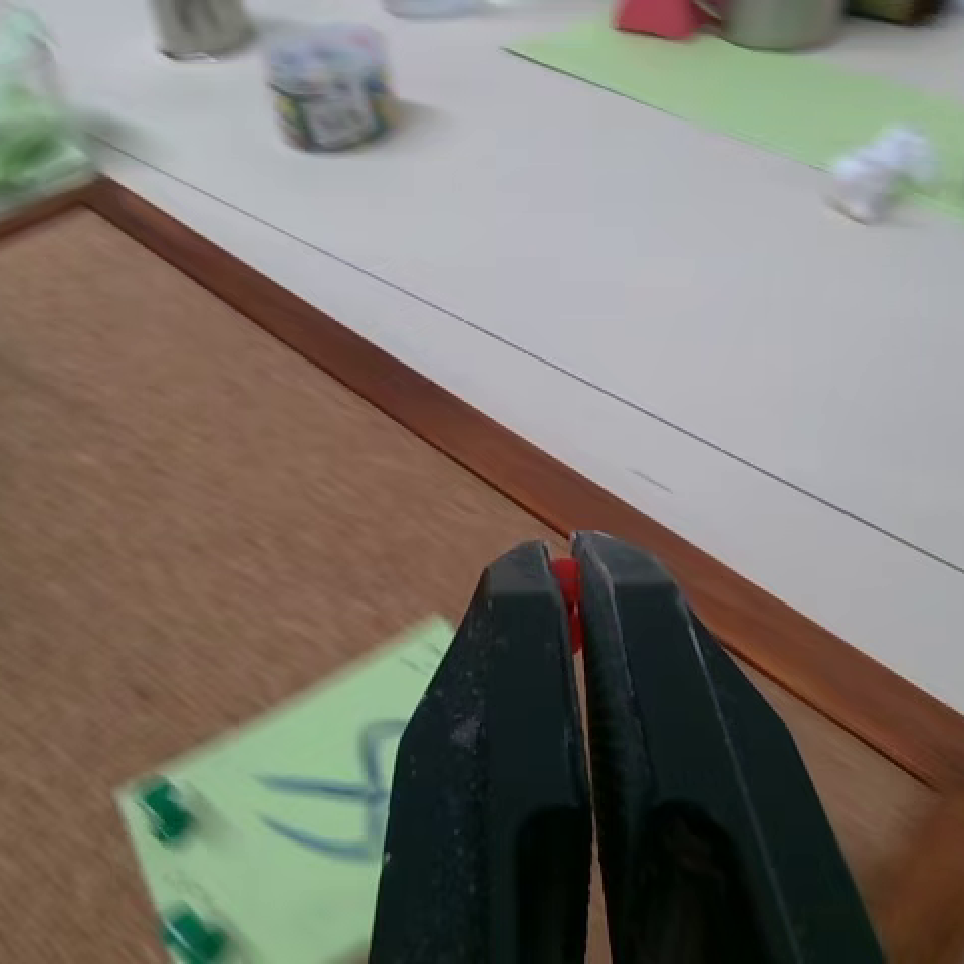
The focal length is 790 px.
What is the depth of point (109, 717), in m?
0.17
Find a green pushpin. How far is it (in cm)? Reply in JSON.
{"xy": [163, 804], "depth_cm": 15.4}
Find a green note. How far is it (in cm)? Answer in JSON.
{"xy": [276, 864], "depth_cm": 14.9}
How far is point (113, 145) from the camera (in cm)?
39.0
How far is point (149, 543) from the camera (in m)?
0.20
